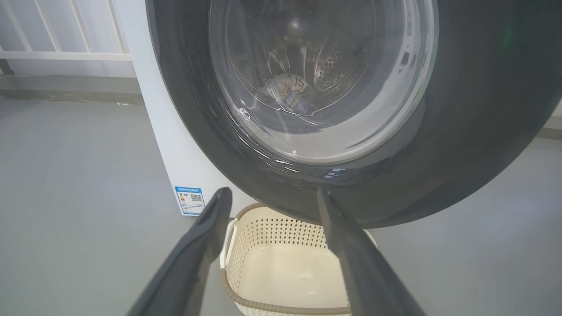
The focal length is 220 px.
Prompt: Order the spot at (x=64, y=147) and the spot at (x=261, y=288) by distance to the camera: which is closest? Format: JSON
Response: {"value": "spot at (x=261, y=288)"}

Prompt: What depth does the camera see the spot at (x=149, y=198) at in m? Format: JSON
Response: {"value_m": 0.665}

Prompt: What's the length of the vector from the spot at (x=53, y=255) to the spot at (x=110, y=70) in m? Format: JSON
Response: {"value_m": 1.030}

